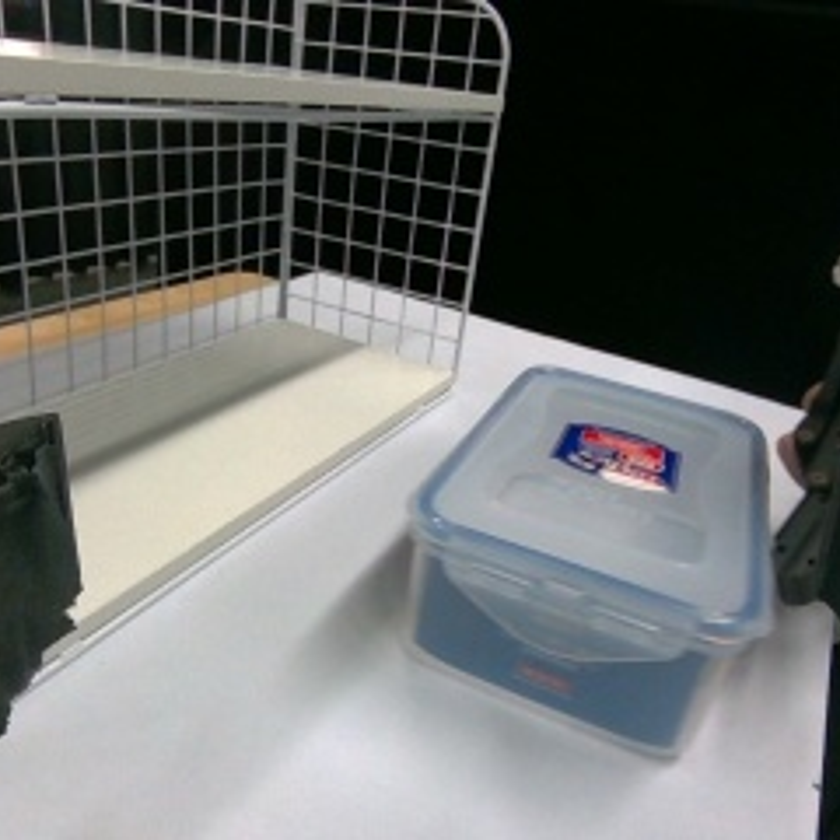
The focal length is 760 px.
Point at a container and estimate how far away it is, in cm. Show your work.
Pixel: (586, 540)
Opposite edges: (439, 470), (769, 624)
Span in the image = √((769 - 439)² + (624 - 470)²) = 364 px
Physical span ≈ 12.5 cm
Distance = focal length × physical span / span in the image = 760 × 12.5 / 364 = 26.1 cm
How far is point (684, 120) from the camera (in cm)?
103.3
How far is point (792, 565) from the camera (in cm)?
28.0
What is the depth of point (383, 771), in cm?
24.7
